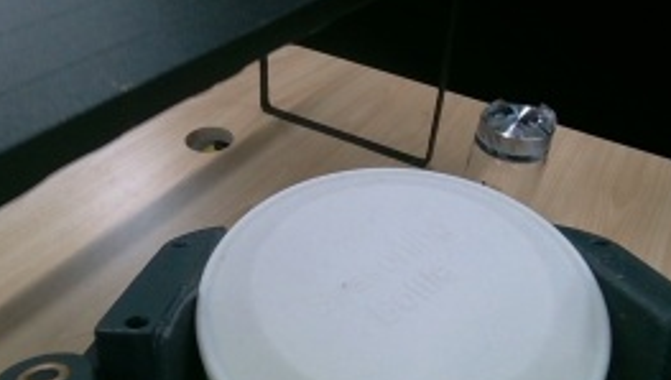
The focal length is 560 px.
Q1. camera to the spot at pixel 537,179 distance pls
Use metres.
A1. 0.500 metres

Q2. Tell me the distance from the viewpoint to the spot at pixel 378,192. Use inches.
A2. 3.7 inches

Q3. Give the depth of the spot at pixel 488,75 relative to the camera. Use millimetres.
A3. 1227 millimetres

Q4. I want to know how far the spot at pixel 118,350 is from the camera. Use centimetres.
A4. 7.1 centimetres

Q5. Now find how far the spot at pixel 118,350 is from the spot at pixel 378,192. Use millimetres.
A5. 48 millimetres

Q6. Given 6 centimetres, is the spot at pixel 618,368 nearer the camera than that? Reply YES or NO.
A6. NO

